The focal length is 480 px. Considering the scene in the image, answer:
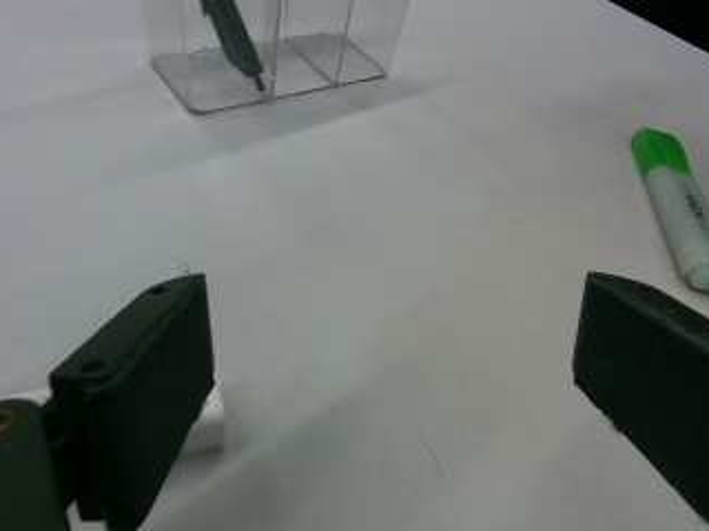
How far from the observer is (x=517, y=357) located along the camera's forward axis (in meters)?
0.18

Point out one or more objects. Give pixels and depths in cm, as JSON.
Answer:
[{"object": "highlighter", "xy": [687, 217], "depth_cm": 23.3}]

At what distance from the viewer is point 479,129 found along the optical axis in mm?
277

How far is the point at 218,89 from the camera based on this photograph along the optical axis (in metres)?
0.23

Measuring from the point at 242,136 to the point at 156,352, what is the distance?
0.18 m

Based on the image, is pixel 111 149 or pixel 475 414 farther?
pixel 111 149

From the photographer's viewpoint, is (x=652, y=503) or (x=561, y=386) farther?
(x=561, y=386)

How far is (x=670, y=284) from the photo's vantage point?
0.727 feet

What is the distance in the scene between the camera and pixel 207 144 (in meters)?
0.22

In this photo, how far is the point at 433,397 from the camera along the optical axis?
0.16 metres

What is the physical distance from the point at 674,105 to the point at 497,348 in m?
0.29

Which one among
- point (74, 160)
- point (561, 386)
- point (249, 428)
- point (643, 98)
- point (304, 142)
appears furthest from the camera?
point (643, 98)

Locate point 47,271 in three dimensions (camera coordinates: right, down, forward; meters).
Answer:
(-0.104, 0.002, 0.163)

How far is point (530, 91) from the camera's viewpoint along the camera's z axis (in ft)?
1.05

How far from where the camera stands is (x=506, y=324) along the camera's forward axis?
0.19m

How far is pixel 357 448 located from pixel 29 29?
274mm

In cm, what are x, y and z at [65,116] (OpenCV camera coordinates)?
(-13.0, -6.7, 21.5)

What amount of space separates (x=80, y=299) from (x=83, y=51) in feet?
0.54
